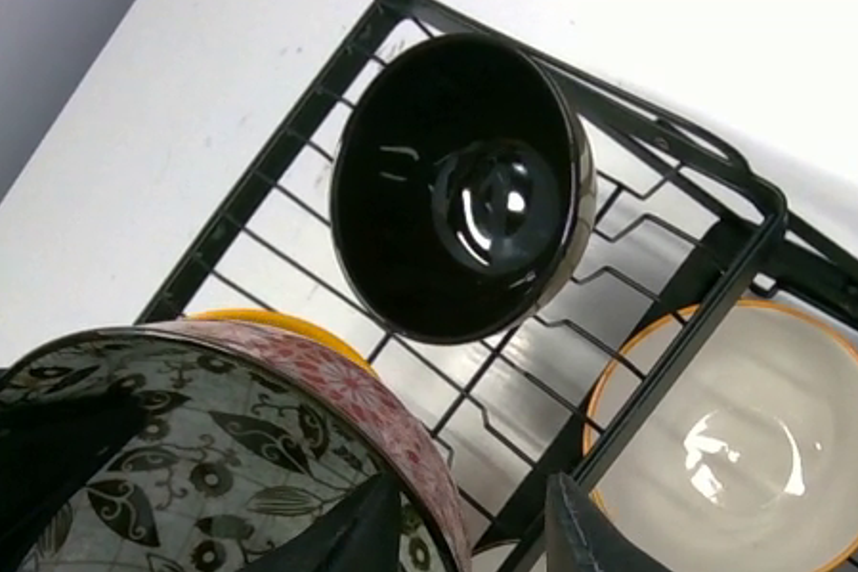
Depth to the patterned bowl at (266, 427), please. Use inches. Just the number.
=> 7.7
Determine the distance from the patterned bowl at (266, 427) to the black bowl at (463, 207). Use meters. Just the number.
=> 0.160
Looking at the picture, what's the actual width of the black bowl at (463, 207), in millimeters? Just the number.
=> 111
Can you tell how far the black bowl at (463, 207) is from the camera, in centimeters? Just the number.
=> 32.2
